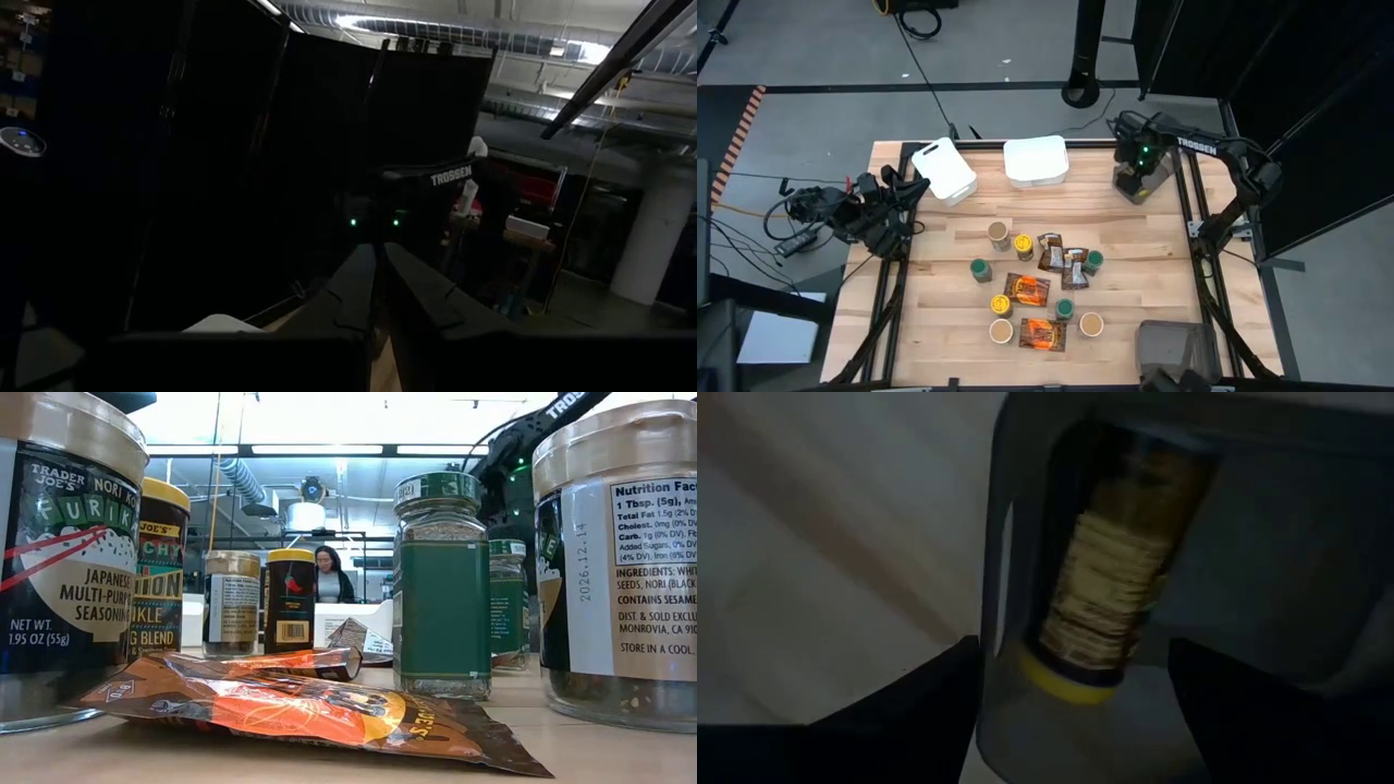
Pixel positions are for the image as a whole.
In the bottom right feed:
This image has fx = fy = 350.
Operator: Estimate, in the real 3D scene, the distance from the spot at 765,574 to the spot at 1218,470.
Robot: about 9in
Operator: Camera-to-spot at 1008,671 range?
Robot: about 8in
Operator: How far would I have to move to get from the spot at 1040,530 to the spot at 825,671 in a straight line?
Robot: about 6in
